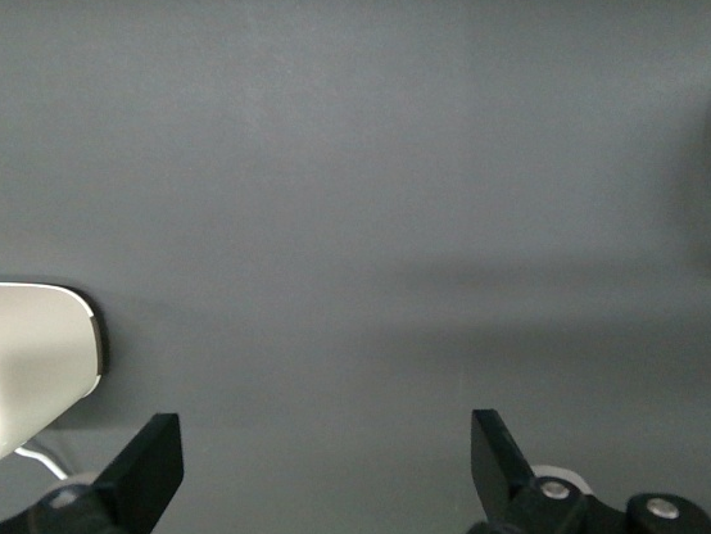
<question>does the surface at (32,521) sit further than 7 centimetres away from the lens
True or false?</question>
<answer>true</answer>
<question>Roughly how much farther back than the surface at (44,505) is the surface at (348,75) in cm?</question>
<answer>37.9 centimetres</answer>
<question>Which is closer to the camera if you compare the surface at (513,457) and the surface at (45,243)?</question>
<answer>the surface at (513,457)</answer>
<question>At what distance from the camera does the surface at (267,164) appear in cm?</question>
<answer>51.1 centimetres</answer>
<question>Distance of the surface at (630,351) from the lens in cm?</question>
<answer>53.1 centimetres</answer>
